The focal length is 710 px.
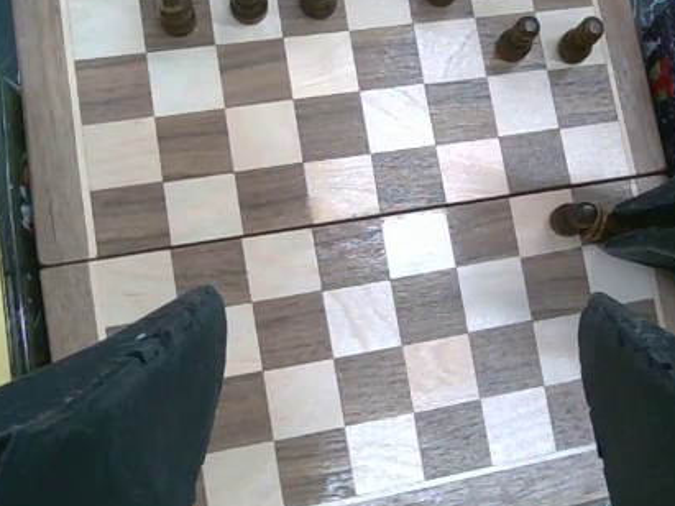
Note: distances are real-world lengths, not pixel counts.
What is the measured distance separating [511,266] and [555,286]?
2.3 cm

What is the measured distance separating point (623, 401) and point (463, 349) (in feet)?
0.669

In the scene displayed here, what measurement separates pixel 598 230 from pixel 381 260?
10.1cm

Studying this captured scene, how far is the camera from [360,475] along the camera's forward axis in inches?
12.26

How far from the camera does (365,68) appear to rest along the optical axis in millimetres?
327

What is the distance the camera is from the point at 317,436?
12.27 inches

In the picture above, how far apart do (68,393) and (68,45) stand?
0.875 ft

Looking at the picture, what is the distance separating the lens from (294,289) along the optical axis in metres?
0.316

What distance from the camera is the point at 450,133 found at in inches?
12.84

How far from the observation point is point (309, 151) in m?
0.322

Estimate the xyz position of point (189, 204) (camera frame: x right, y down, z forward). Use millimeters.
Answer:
(-63, -21, 317)

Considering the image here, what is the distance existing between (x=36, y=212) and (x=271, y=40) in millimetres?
126

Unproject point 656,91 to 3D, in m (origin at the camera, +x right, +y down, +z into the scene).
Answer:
(0.159, -0.081, 0.337)

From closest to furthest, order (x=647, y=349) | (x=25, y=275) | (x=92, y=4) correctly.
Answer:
(x=647, y=349) < (x=25, y=275) < (x=92, y=4)

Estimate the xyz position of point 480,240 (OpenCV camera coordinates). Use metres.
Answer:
(0.066, -0.006, 0.322)

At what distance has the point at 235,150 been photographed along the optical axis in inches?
12.61

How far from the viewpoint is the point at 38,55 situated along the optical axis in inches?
12.59

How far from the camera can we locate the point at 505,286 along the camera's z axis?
0.321m

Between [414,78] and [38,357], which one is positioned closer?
[38,357]

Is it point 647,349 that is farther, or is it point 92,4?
point 92,4

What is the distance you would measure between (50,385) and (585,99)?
297 mm

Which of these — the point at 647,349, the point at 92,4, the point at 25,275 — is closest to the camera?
the point at 647,349
